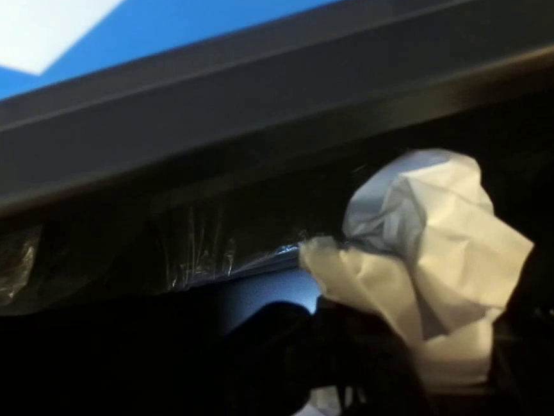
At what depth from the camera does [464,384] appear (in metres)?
0.10

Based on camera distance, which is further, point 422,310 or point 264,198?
point 264,198

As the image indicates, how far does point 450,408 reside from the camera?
0.09 meters

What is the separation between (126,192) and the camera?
113mm

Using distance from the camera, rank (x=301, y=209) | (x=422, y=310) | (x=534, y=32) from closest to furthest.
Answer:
(x=534, y=32) < (x=422, y=310) < (x=301, y=209)

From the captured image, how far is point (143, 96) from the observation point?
106 mm

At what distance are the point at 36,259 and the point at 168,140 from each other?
24.9cm

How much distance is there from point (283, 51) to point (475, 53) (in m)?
0.04

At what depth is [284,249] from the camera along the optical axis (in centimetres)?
49.8

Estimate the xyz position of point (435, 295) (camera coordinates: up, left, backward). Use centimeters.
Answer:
(-2.1, -3.8, -10.9)

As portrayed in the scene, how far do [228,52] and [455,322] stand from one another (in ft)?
0.27

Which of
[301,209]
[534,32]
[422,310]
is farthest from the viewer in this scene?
[301,209]

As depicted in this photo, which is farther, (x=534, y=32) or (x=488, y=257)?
(x=488, y=257)

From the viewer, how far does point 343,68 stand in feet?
0.32

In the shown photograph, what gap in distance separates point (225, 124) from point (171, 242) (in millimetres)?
422

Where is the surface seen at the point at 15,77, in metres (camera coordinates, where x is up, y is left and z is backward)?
(0.030, 0.060, -0.114)

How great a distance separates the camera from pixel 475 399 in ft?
0.30

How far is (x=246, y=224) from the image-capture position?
51.0 cm

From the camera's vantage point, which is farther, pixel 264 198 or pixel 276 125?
pixel 264 198

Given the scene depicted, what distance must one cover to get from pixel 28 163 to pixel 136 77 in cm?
3.1

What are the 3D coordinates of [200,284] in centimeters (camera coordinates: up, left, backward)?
(-8.5, 8.4, -52.4)

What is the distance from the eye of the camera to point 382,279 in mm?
112

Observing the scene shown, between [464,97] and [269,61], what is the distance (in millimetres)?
42
